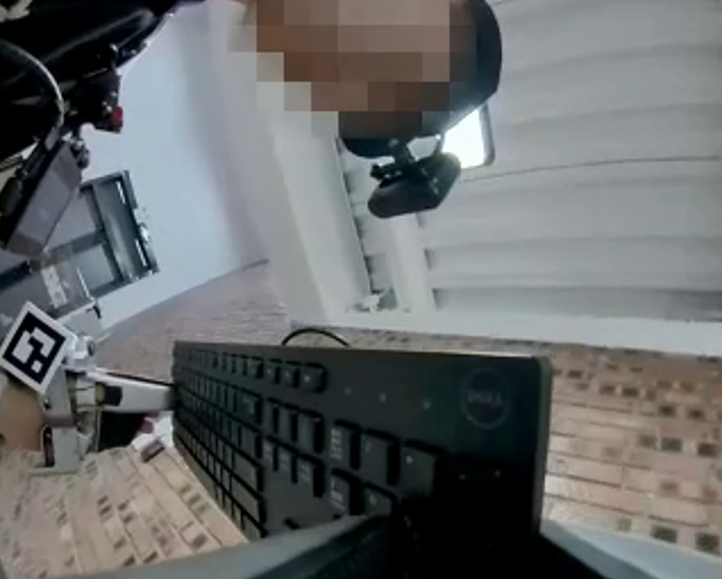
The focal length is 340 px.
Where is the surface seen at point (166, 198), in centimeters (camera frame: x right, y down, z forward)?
(-357.6, -170.6, 631.8)

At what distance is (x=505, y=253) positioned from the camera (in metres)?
1.57

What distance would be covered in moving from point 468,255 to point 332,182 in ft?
3.04

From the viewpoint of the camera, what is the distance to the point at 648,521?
368 mm

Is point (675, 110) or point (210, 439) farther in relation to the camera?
point (675, 110)

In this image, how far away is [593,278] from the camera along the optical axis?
1.30 m

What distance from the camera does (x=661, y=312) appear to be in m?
1.11

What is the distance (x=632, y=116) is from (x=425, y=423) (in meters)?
1.53

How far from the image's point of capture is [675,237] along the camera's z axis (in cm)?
100.8

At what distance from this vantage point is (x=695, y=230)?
944 mm

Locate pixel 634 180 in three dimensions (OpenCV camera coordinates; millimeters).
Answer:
(1036, -487, 1075)

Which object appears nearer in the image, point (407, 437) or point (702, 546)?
point (407, 437)

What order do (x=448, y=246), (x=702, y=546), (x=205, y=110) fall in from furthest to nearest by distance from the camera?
(x=205, y=110)
(x=448, y=246)
(x=702, y=546)

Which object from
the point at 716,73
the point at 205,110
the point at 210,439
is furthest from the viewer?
the point at 205,110

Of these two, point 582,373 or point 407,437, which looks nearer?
point 407,437

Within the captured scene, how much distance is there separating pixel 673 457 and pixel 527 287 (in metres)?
1.16

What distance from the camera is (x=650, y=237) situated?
1081mm

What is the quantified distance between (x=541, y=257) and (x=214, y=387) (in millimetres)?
1544

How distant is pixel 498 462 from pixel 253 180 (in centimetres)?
222.9

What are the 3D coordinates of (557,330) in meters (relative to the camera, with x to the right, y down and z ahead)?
(0.733, 0.138, 1.142)

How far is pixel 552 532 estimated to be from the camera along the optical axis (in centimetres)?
6.8

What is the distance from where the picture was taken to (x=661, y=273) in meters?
1.08

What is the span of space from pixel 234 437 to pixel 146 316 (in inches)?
217.50
